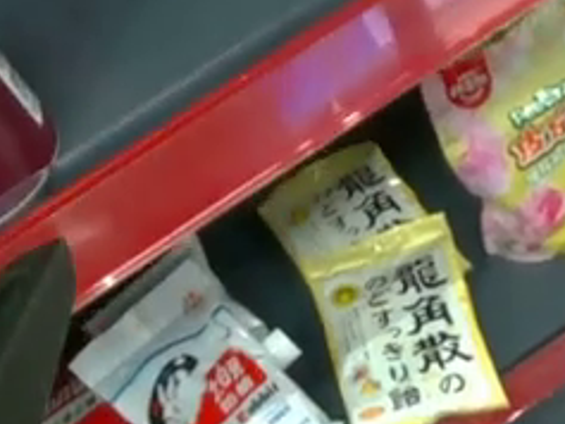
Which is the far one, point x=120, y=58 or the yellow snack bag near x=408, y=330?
The yellow snack bag near x=408, y=330
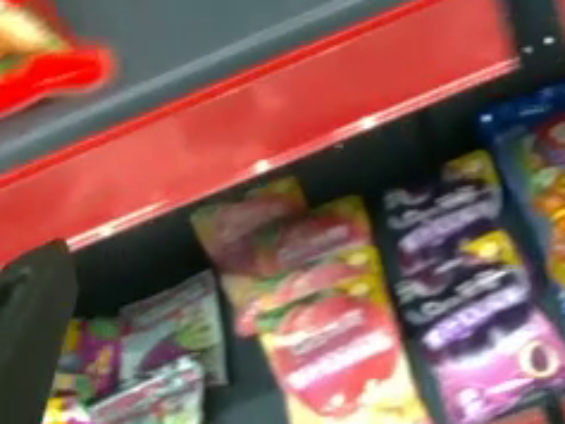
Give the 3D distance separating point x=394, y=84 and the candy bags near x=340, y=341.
Around 380 mm
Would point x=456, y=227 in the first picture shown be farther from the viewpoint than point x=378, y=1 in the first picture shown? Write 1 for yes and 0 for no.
1
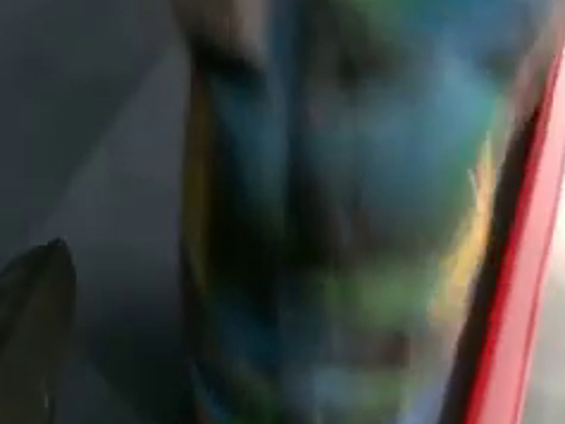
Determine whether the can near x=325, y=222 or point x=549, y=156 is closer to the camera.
The can near x=325, y=222
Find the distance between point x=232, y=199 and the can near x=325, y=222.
Around 16 mm
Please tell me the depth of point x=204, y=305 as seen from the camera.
Around 159 mm
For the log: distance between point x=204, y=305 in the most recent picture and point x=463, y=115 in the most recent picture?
Around 71 mm
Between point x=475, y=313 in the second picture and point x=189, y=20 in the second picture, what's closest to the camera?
Point x=189, y=20 in the second picture
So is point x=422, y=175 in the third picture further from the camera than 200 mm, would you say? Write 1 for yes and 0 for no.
0
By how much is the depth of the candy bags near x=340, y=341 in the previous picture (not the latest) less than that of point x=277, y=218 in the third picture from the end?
105 mm
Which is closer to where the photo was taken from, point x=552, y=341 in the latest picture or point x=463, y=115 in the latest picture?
Point x=463, y=115 in the latest picture
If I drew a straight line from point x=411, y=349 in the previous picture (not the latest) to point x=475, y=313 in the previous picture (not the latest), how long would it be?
Around 62 mm
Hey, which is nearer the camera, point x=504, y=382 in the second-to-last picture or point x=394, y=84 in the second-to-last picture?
Point x=394, y=84 in the second-to-last picture
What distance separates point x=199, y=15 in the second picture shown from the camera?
Around 338 mm
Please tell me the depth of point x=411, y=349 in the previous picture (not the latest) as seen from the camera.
Around 659 mm
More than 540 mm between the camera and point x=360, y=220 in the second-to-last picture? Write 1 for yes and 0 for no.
1
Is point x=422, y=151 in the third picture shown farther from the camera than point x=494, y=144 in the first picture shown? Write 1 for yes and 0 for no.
0
